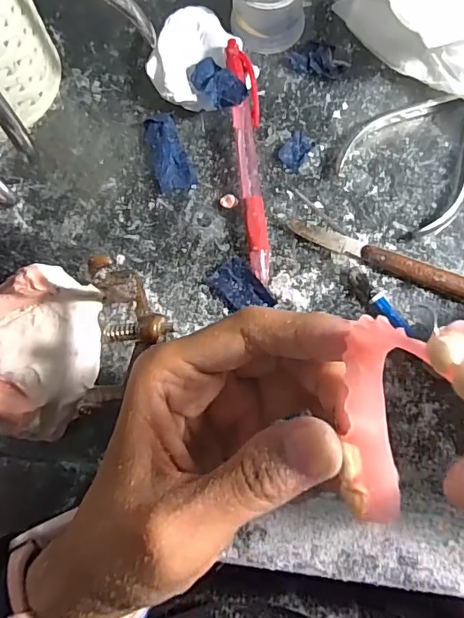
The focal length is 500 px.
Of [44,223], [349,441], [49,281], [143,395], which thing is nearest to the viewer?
[349,441]

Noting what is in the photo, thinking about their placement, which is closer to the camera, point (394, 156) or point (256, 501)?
point (256, 501)

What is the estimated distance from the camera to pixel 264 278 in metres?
0.256

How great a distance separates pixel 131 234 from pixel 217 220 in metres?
0.047

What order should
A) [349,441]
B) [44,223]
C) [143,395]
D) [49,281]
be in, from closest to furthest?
1. [349,441]
2. [143,395]
3. [49,281]
4. [44,223]

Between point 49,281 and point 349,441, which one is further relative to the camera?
point 49,281

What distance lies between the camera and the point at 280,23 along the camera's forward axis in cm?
25.9

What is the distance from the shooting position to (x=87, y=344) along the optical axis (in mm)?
254

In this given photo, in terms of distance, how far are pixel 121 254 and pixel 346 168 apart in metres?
0.132

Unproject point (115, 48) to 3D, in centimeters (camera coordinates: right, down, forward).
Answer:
(-7.2, -16.1, 28.6)

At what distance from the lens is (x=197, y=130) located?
276 mm

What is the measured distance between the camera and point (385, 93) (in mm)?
273

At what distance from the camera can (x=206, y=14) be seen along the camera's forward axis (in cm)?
26.7

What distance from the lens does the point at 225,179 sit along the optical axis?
0.271m

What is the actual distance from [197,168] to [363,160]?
0.093m

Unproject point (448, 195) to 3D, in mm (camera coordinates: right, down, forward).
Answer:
(118, -63, 262)

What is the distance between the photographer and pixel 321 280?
261 millimetres

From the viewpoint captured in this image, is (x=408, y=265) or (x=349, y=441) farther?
(x=408, y=265)

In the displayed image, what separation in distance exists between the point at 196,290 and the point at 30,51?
152 millimetres

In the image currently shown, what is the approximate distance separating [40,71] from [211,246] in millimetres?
135

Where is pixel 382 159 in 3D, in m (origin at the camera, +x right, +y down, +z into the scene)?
(0.084, -0.085, 0.268)

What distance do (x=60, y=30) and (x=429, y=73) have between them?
224 millimetres

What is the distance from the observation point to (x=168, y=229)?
269 mm
